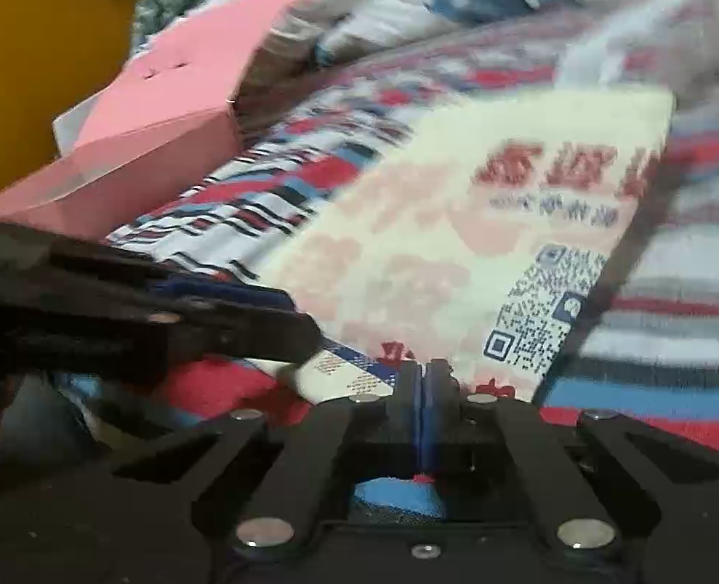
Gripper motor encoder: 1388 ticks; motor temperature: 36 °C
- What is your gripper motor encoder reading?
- 1388 ticks
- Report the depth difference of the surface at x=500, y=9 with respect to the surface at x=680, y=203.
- 43.5 cm
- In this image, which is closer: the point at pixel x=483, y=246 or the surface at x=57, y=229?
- The point at pixel x=483, y=246
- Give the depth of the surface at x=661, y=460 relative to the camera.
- 7.2 cm
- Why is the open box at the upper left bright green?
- It isn't green; it's pink.
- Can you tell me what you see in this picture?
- I see black gripper jaws in front of a cream-coloured paper item with red characters and a QR code, lying on striped fabric near an open pink box.
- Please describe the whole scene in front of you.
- A flat, cream-coloured item printed with red characters and a QR code lies on fabric with red, blue, black and white stripes. An open pink box sits at the upper left, and black gripper parts fill the bottom of the view, with another dark jaw-like part reaching in from the left.
